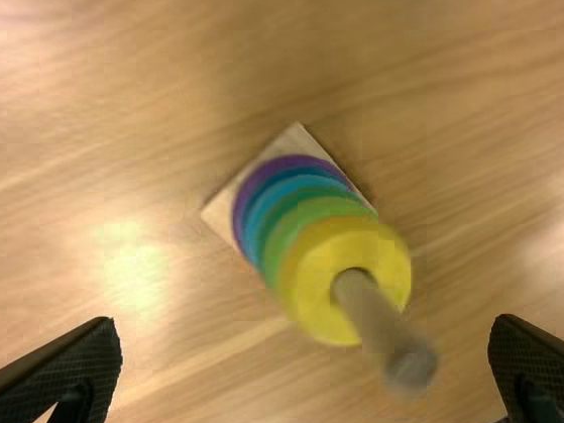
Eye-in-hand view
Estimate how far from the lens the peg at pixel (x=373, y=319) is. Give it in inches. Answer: 4.2 in.
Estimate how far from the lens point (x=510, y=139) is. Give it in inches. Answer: 11.3 in.
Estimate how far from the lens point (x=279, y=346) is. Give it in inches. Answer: 11.6 in.
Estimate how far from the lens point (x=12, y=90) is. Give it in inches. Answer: 9.1 in.
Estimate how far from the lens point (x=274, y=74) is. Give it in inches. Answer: 9.9 in.
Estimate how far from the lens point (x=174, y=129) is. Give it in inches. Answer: 9.8 in.
